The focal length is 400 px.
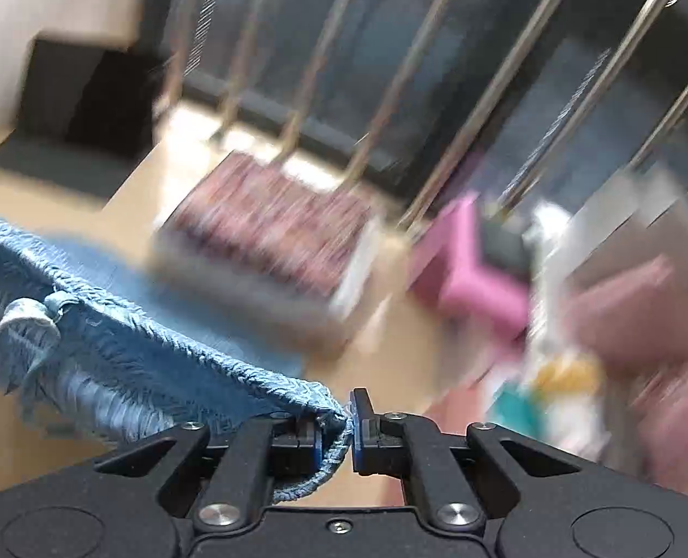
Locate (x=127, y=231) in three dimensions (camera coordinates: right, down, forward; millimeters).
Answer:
(-297, -68, 500)

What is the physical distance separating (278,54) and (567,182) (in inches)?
20.63

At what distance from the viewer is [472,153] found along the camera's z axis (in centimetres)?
66.6

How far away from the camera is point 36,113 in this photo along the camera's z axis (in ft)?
1.699

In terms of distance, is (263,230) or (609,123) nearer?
(263,230)

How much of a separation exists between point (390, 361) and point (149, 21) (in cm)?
78.6

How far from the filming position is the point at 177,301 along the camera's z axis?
1.497 feet

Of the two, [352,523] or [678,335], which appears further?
[678,335]

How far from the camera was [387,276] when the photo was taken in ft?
2.094

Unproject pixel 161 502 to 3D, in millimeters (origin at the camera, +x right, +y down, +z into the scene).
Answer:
(-30, 37, 54)

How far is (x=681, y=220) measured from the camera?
0.370m

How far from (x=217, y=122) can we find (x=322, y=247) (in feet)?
1.435

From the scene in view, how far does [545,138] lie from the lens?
1.797ft

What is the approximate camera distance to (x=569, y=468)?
0.214ft

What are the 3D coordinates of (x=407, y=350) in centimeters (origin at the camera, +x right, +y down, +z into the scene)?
(8.8, 9.9, 55.2)

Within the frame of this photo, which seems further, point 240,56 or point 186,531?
point 240,56

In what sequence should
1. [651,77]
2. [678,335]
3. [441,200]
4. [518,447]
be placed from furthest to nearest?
[441,200]
[651,77]
[678,335]
[518,447]

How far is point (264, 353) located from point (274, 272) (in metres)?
0.098

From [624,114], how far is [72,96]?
89.7 centimetres

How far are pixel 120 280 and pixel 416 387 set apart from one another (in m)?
0.401

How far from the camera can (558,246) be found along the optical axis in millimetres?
539

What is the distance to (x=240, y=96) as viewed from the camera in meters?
0.671

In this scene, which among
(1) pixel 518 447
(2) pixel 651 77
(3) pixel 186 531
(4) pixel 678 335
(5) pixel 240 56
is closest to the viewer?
(3) pixel 186 531
